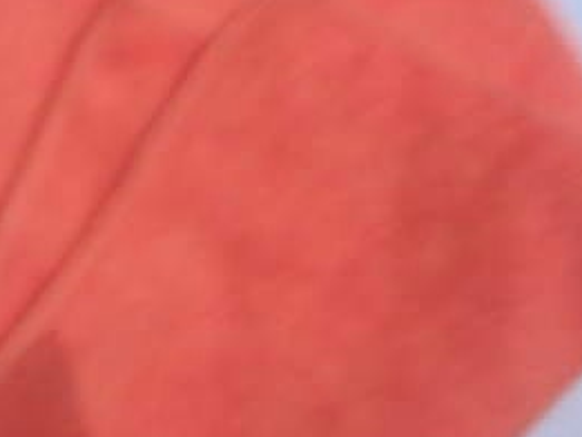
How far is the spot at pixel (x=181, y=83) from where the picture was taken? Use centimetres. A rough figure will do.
Somewhere near 22 centimetres.
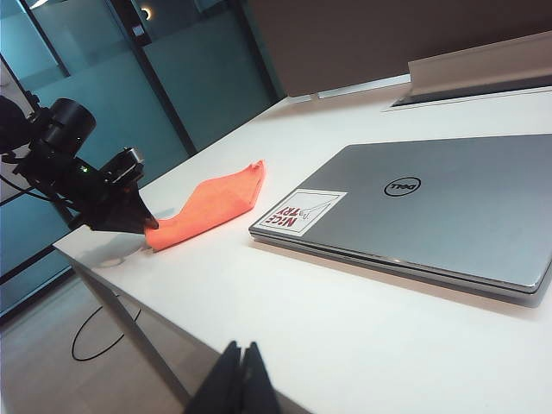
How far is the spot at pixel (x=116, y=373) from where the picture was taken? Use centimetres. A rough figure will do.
Somewhere near 156 centimetres.
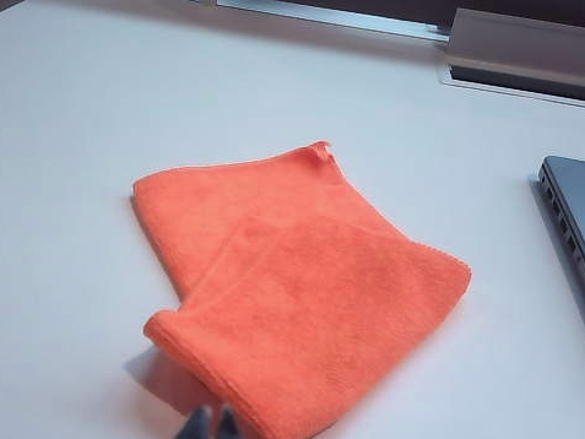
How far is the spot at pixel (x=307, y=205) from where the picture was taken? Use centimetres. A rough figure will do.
Somewhere near 38 centimetres.
